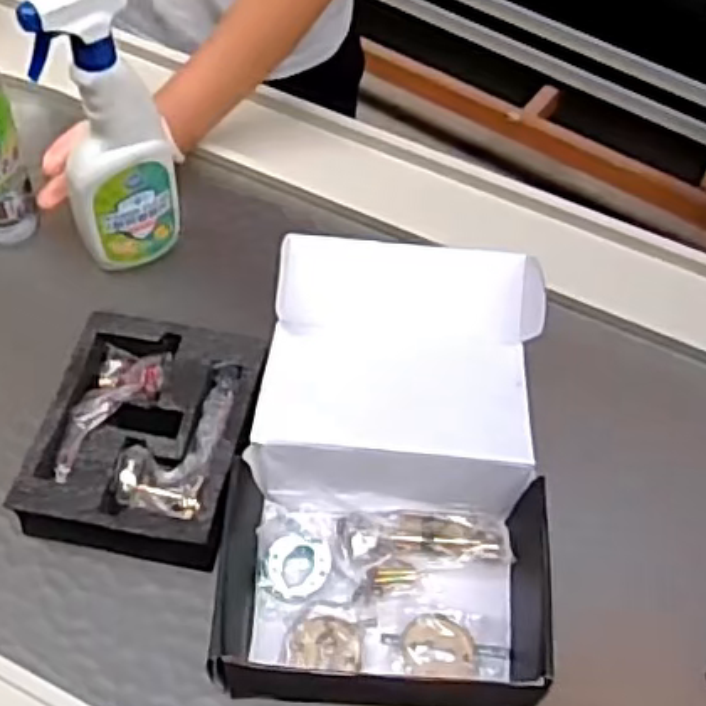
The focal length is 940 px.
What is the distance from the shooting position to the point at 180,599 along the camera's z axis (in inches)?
27.11

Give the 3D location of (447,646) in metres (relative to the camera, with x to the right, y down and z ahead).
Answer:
(0.069, 0.215, 0.663)

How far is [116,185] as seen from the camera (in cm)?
81.5

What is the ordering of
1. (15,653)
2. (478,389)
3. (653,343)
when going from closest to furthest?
1. (15,653)
2. (478,389)
3. (653,343)

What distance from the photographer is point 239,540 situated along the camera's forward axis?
2.172ft

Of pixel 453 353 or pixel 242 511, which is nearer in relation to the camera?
pixel 242 511

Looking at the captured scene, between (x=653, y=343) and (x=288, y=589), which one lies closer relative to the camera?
(x=288, y=589)

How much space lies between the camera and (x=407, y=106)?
227.7cm

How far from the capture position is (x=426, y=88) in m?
2.246

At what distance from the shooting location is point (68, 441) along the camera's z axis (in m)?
0.708

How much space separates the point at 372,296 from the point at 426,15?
4.930 feet

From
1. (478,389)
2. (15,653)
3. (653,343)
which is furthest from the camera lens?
(653,343)

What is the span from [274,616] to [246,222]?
41.1 cm

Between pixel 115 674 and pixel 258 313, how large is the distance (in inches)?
12.88

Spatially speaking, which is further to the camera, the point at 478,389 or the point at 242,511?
the point at 478,389

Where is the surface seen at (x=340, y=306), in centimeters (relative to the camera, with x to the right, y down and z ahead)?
(-1.1, -3.6, 81.9)

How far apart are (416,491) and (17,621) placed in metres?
0.315

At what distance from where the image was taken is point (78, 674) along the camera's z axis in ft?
2.103

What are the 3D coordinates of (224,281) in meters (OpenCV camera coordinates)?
(-0.117, -0.061, 0.862)

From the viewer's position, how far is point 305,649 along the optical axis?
2.099 feet

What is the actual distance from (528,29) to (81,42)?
4.973 ft

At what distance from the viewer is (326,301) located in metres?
0.819

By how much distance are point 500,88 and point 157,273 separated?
147.6 centimetres
